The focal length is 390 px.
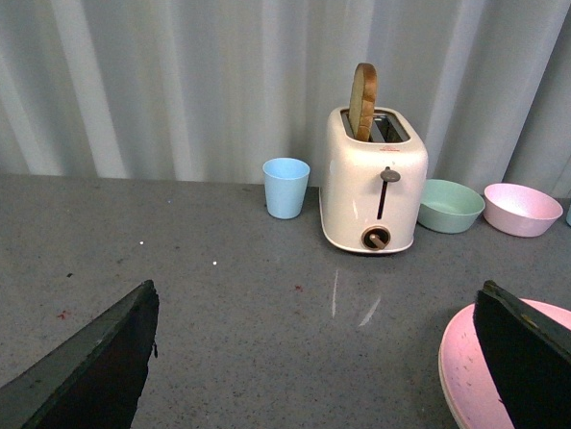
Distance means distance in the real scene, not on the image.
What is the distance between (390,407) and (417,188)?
27.1cm

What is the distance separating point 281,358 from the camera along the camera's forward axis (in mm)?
411

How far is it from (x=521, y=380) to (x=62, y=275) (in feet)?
1.836

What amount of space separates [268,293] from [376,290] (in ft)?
0.466

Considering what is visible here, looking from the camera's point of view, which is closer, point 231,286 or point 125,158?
point 231,286

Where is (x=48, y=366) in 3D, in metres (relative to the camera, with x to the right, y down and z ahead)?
(-0.042, 0.027, 0.067)

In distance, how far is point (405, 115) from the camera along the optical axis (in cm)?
70.2

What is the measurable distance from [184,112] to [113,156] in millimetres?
178

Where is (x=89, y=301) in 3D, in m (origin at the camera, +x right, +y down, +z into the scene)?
(-0.245, 0.109, 0.475)

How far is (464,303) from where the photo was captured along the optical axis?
1.616 ft

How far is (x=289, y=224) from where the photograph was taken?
2.093 ft

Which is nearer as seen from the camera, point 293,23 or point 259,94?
point 293,23

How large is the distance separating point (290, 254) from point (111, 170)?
0.426 m

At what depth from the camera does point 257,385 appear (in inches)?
15.04

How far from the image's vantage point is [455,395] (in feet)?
1.154

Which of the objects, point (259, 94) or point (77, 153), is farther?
point (77, 153)

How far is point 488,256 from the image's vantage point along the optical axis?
0.578m

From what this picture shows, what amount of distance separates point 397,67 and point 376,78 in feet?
0.555

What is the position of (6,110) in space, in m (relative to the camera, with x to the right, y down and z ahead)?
(-0.508, -0.190, 0.684)

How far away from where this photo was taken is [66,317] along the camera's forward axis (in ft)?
1.478

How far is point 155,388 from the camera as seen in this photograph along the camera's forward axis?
37.5 centimetres

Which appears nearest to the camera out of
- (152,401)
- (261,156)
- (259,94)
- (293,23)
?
(152,401)

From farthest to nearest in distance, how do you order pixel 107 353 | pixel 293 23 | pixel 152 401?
pixel 293 23 → pixel 152 401 → pixel 107 353
